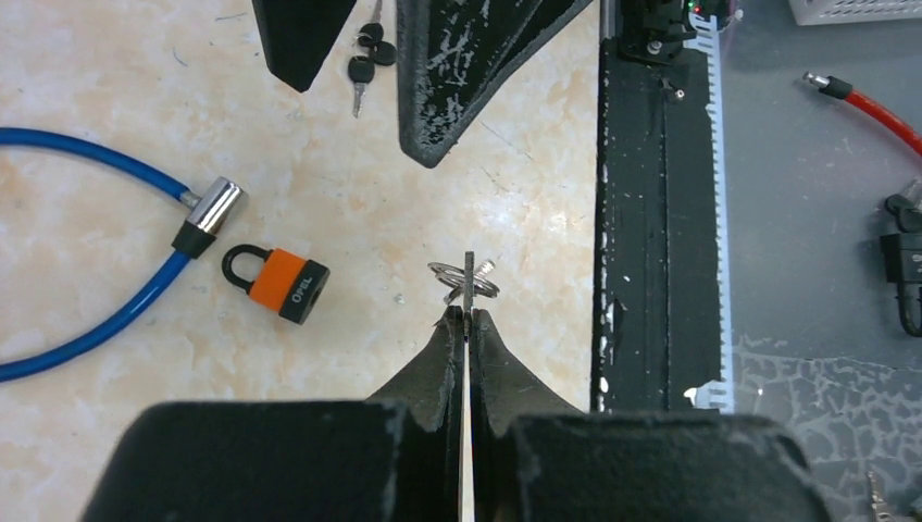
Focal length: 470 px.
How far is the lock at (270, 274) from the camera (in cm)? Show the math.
Actual size ≈ 7.6 cm
Edge pixels: (227, 253), (317, 298)
Apparent size = √((317 − 227)² + (298 − 253)²) = 101 px
Depth = focal length × actual size / apparent size = 470 × 7.6 / 101 = 35.4 cm
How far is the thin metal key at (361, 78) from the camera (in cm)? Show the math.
Actual size ≈ 4.4 cm
Edge pixels: (361, 56), (361, 106)
Apparent size = 106 − 56 = 50 px
Depth = focal length × actual size / apparent size = 470 × 4.4 / 50 = 41.4 cm
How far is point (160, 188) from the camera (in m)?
0.338
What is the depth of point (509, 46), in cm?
10.9
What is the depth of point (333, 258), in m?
0.365
